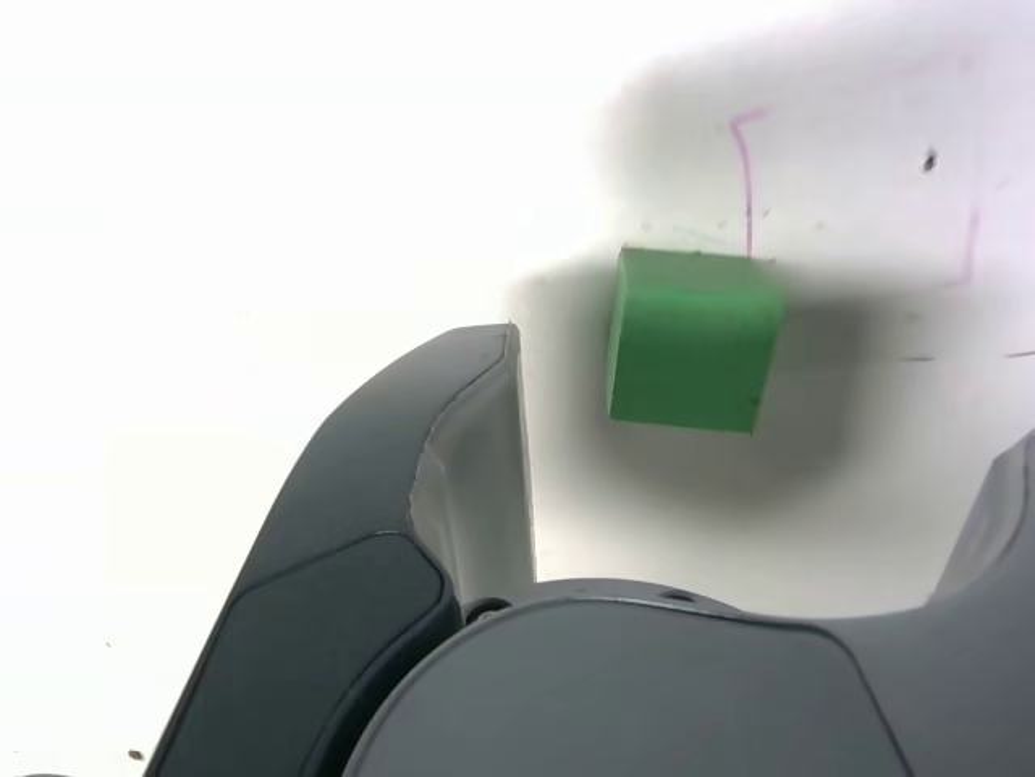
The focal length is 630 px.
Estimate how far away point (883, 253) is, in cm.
18.7
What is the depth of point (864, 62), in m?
0.167
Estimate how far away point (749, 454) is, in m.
0.222
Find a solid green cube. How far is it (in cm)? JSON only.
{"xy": [696, 345], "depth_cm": 17.0}
